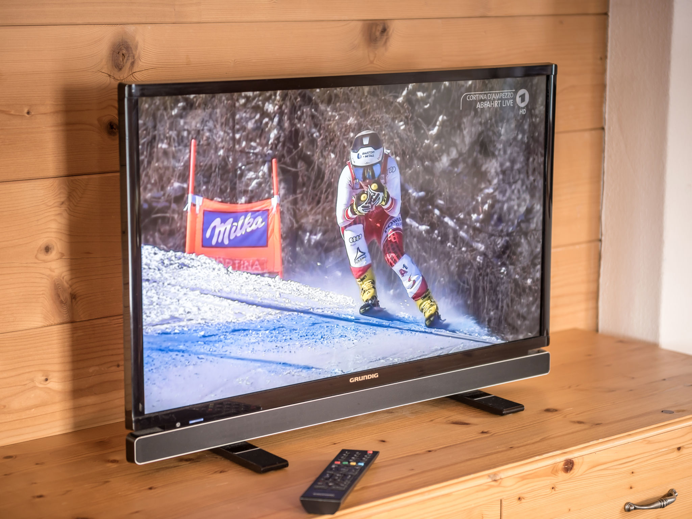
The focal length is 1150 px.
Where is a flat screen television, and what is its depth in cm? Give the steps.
Position in the image: (329, 247)
Endpoints: (125, 320), (551, 167)
Size in pixels = √((551 − 125)² + (320 − 167)²) = 453 px
Actual size ≈ 62.4 cm
Depth = focal length × actual size / size in pixels = 1150 × 62.4 / 453 = 158.4 cm
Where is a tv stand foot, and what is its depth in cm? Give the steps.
Position in the image: (251, 456)
Endpoints: (209, 449), (287, 466)
Size in pixels = √((287 − 209)² + (466 − 449)²) = 80 px
Actual size ≈ 10.6 cm
Depth = focal length × actual size / size in pixels = 1150 × 10.6 / 80 = 152.4 cm
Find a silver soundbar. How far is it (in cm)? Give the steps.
Position in the image: (330, 408)
Endpoints: (126, 453), (549, 360)
Size in pixels = √((549 − 126)² + (453 − 360)²) = 433 px
Actual size ≈ 60.3 cm
Depth = focal length × actual size / size in pixels = 1150 × 60.3 / 433 = 160.2 cm
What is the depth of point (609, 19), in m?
2.015
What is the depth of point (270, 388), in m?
1.572
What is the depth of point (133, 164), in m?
1.440
